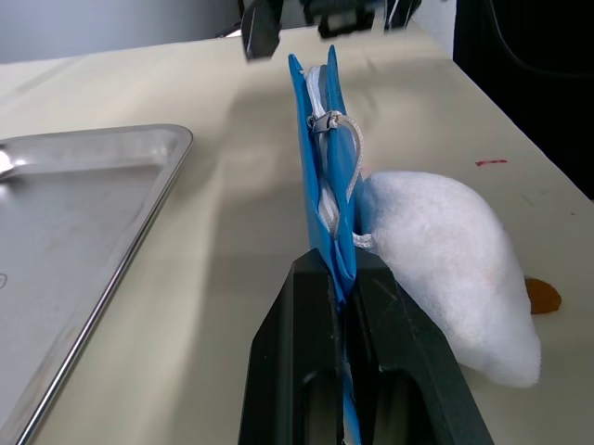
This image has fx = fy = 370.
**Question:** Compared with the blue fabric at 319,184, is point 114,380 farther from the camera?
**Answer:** Yes

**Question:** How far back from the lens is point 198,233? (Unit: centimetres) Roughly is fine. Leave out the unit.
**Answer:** 22

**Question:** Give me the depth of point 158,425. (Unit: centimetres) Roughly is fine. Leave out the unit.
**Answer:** 13

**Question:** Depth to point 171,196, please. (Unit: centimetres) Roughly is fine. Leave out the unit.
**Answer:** 26

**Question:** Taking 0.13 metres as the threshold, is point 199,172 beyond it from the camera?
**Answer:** Yes

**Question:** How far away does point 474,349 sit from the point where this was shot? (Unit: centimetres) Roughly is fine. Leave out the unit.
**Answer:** 10

